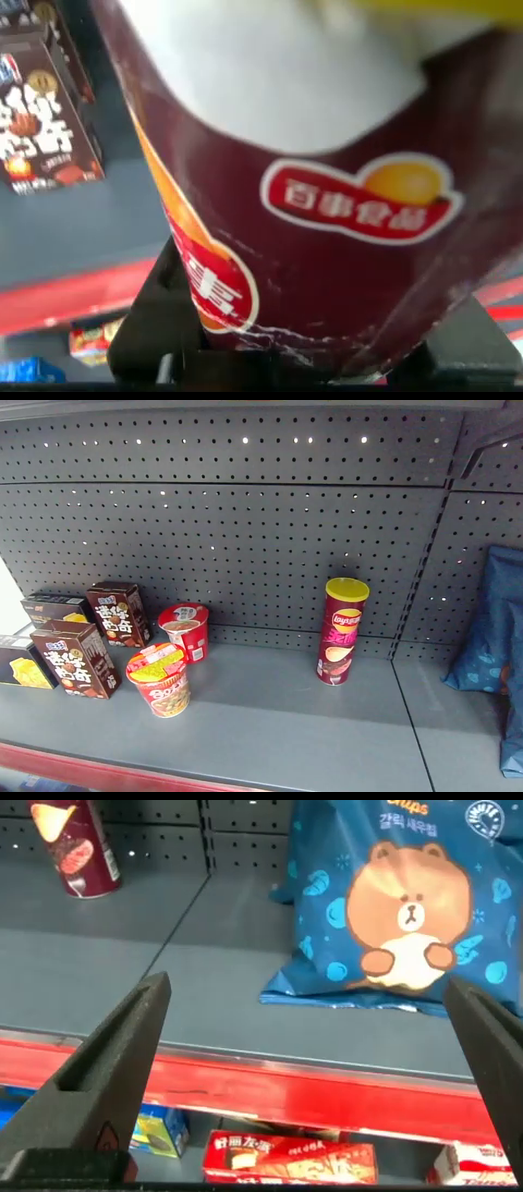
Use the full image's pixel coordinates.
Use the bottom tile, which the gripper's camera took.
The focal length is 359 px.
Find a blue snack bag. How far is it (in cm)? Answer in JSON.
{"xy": [406, 910], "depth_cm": 24.2}
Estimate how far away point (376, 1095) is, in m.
0.250
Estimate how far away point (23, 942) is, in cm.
35.9
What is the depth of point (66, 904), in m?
0.411
